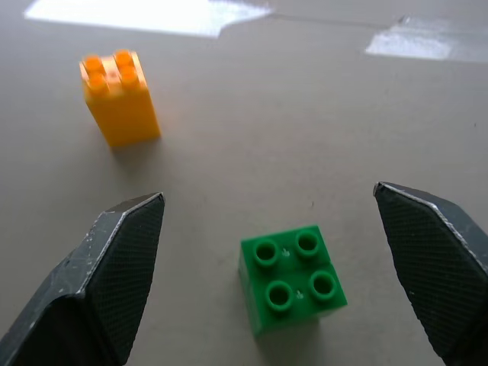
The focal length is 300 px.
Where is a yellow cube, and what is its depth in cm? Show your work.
Location: (117, 98)
Endpoints: (106, 57), (131, 143)
Size in pixels = √((131 − 106)² + (143 − 57)²) = 90 px
Physical size ≈ 4.9 cm
Distance = focal length × physical size ÷ size in pixels = 300 × 4.9 ÷ 90 = 16.3 cm
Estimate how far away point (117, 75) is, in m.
0.159
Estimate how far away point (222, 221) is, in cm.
15.1
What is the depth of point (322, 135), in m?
0.187
